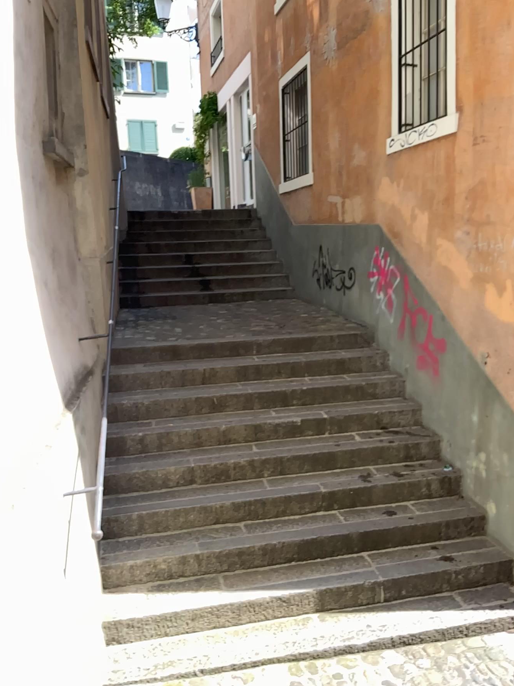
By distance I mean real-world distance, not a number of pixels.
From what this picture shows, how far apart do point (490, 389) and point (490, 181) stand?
1.36 metres

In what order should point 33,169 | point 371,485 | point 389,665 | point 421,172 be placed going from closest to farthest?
point 389,665
point 33,169
point 371,485
point 421,172

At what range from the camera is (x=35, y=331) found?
3116 mm

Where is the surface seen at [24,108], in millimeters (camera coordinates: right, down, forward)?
(-1243, -1251, 3310)

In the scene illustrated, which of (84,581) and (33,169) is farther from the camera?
(33,169)

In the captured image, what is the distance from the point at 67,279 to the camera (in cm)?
452

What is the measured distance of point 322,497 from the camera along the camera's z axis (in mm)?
4316

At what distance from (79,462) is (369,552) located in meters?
1.94

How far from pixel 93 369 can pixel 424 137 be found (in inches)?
122

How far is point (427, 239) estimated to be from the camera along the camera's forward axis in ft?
15.7

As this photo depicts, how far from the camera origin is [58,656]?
2425 mm

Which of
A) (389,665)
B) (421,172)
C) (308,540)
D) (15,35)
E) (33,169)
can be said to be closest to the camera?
(15,35)

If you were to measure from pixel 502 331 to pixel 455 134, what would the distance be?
147 centimetres

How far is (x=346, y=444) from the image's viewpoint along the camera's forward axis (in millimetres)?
4695

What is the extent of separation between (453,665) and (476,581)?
798 mm

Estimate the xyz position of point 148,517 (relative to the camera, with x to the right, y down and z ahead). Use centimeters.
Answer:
(-71, 114, 407)

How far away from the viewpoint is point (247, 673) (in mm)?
3223

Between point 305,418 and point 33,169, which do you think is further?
point 305,418

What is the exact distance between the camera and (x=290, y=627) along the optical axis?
355 centimetres

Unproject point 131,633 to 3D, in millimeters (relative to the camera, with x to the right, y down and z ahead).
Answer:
(-702, 1622, 3482)

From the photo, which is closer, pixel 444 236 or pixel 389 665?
pixel 389 665

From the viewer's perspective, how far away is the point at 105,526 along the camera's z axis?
400 centimetres

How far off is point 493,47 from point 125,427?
3.62 meters
